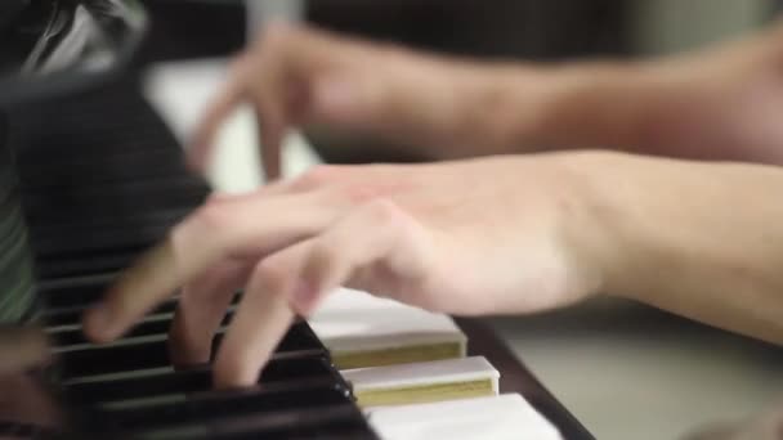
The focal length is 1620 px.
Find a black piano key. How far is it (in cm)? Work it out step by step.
Position in the image: (193, 380)
Edges: (65, 393), (330, 367)
Size in pixels = sqrt((330 - 65)**2 + (393 - 367)**2) = 266 px
Real size ~ 8.8 cm
Distance = focal length * real size / size in pixels = 1620 * 8.8 / 266 = 53.6 cm
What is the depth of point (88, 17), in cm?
57.6
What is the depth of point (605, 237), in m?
0.589
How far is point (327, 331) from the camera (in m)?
0.582
